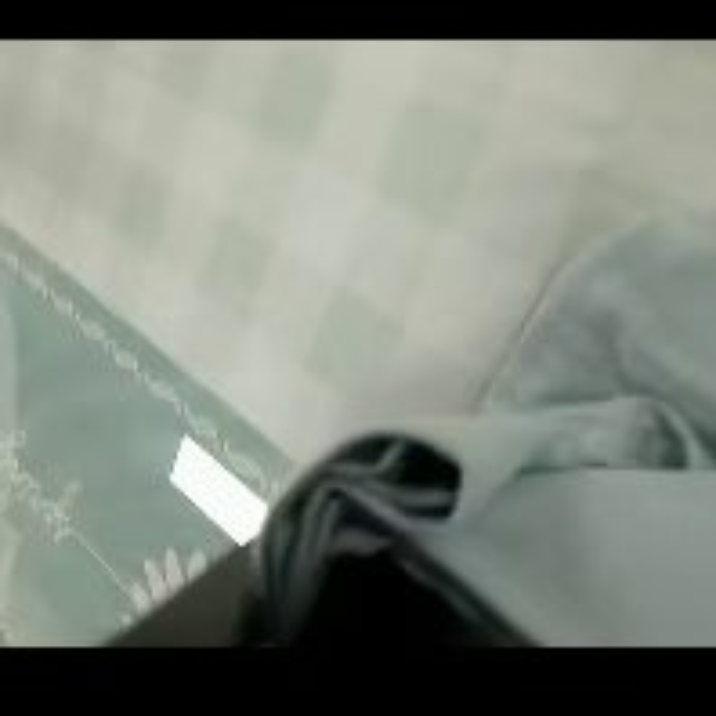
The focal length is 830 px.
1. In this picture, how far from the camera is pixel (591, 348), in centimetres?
approx. 27.1 cm
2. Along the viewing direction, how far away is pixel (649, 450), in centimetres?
approx. 25.6 cm
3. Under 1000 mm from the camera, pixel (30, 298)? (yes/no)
yes
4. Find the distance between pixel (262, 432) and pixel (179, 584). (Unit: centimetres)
approx. 10.5 cm
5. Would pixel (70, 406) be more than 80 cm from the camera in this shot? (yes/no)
no
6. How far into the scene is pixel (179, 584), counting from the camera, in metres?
approx. 0.419 m
